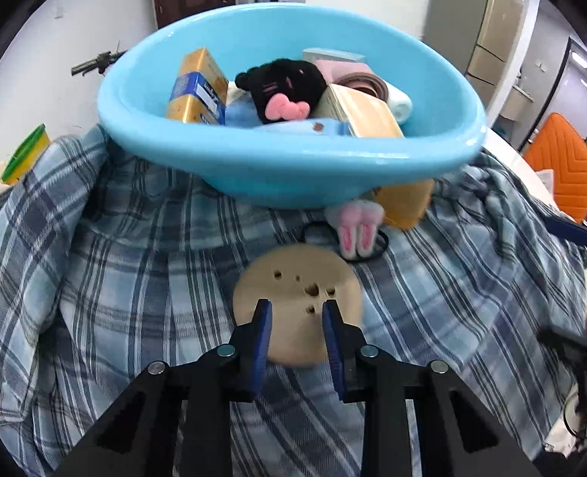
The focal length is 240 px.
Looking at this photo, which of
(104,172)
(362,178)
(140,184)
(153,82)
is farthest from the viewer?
(140,184)

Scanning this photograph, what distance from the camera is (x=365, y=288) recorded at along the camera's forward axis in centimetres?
15.7

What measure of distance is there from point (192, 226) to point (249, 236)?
1.81 inches

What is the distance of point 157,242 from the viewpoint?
15.0cm

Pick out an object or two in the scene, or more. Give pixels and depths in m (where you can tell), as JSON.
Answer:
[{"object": "tan round disc", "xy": [296, 278], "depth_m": 0.147}, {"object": "amber box", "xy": [405, 205], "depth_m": 0.177}, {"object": "orange chair", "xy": [560, 167]}, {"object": "pink-eared bunny hair tie", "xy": [355, 228]}, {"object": "blue basin", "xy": [289, 156], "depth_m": 0.069}]

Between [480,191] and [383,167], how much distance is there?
0.693ft

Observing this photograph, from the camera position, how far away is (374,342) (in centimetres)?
13.6

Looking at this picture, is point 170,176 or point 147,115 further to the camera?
point 170,176

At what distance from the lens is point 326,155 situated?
7.0 centimetres

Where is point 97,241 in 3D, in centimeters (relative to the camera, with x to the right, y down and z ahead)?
(-13.9, 0.1, 12.3)

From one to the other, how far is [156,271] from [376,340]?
0.154m

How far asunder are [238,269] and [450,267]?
0.172 meters

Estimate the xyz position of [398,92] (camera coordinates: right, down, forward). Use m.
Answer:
(0.101, -0.143, 0.179)

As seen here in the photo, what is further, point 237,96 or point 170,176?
point 170,176

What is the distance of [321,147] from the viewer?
0.231ft

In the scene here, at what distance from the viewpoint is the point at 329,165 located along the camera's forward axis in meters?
0.070

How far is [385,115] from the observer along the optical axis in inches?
6.04

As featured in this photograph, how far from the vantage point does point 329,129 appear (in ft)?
0.421
